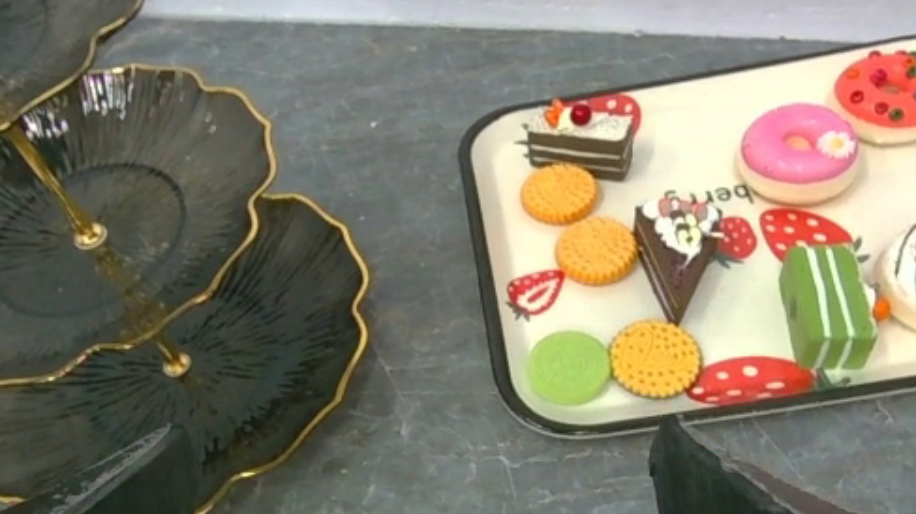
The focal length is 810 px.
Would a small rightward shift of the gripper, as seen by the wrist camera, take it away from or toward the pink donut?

toward

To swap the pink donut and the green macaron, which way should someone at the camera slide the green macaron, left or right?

right

